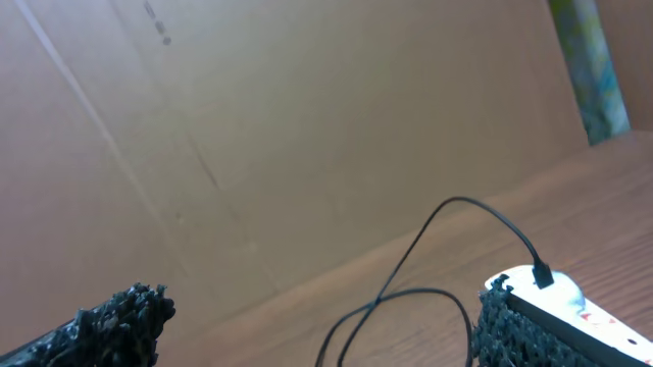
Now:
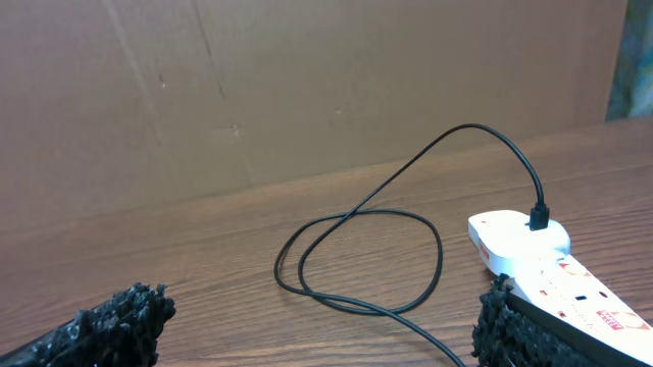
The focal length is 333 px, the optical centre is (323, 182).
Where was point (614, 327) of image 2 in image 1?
out of view
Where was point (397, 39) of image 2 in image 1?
[373, 129]
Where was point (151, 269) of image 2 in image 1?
out of view
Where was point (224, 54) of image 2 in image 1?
[228, 181]
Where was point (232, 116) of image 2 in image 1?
[246, 232]
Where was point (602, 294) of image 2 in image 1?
[630, 341]
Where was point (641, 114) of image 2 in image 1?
[622, 131]
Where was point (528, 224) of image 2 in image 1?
[535, 283]
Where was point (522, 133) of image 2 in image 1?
[517, 176]
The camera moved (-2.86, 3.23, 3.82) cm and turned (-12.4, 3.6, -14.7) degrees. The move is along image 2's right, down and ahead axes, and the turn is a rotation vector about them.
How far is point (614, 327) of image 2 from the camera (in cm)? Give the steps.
Match in image 1: out of view, so can't triangulate
Depth by eye ≈ 23.1 cm
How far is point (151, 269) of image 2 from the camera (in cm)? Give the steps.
Match in image 1: out of view, so can't triangulate
Depth by eye ≈ 46.5 cm
